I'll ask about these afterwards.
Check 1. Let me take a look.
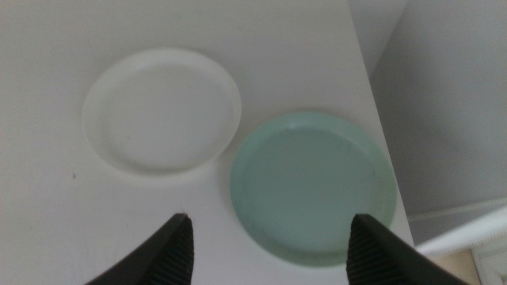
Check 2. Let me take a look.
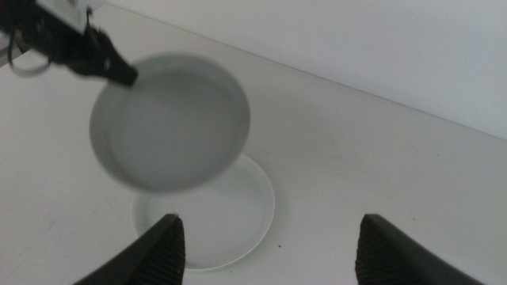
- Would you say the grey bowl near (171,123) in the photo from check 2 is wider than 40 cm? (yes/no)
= No.
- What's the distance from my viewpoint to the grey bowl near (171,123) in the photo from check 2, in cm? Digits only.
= 44.4
